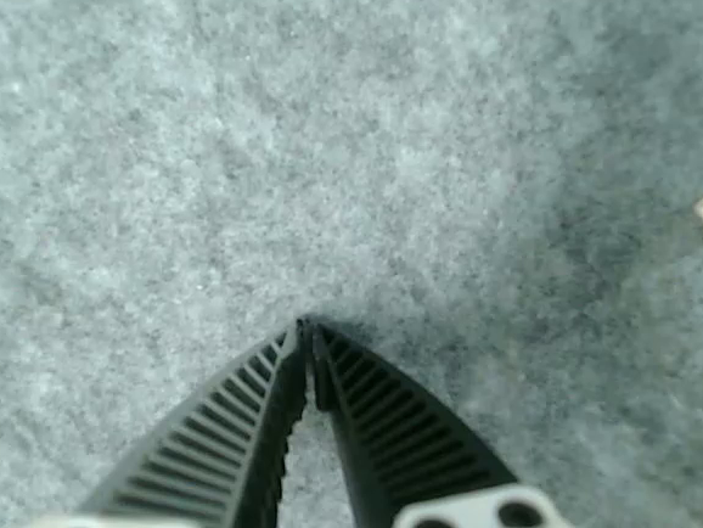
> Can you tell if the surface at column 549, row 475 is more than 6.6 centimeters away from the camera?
Yes.
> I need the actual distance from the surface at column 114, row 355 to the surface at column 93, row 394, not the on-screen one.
Approximately 1.1 centimeters.
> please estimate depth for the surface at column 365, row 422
Approximately 9.5 centimeters.
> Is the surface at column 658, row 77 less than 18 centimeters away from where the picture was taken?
Yes.
